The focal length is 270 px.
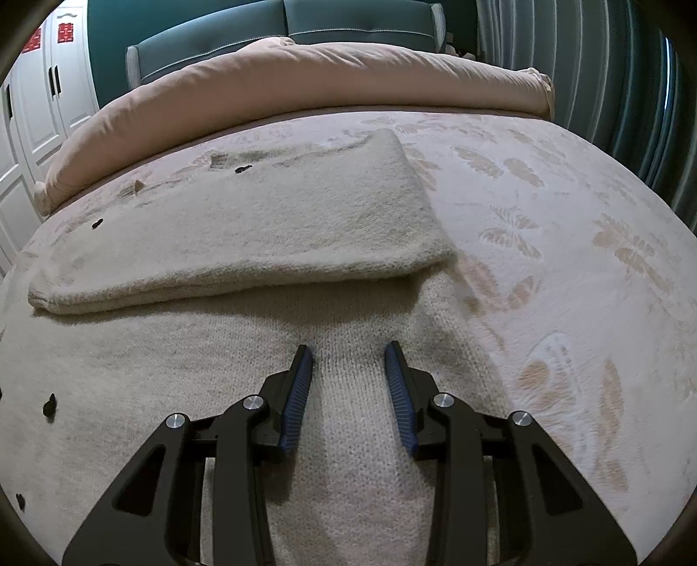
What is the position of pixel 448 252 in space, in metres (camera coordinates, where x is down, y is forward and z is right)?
(-0.017, 0.129, 0.051)

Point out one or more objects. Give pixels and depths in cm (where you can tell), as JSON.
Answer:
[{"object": "bed", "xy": [566, 209], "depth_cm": 19.6}, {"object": "pink duvet", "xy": [304, 82], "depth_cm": 42.9}, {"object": "cream knitted sweater", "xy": [227, 227], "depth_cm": 16.7}, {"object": "teal padded headboard", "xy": [279, 26]}]

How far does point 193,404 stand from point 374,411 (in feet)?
0.260

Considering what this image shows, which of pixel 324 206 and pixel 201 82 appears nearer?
pixel 324 206

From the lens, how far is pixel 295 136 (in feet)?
1.128

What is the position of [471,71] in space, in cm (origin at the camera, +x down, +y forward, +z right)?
(-55.5, 47.2, 32.0)

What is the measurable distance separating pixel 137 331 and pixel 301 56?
56.5 centimetres

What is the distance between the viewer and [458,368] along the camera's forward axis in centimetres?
9.8

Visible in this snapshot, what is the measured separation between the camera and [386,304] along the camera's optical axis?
0.127 metres

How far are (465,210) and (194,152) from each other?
435 mm

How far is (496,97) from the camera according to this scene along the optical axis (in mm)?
523

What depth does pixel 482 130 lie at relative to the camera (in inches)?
14.78

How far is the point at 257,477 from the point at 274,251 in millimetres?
115

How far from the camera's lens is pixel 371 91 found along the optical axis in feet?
1.528

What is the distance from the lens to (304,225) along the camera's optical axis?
158mm

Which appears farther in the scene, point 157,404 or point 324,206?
point 324,206

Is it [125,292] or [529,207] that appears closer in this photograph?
[125,292]

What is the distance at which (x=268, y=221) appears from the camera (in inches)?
6.53
